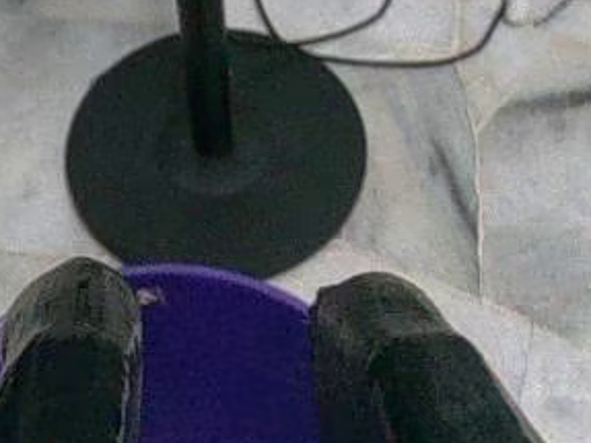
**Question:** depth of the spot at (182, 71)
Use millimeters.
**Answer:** 835

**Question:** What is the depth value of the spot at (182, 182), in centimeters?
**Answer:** 78.1

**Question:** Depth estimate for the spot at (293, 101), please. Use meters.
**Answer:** 0.824

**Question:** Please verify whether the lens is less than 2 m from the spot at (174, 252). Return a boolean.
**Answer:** true

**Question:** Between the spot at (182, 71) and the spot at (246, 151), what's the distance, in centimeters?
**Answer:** 11.3

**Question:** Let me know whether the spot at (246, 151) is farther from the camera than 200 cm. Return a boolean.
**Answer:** false

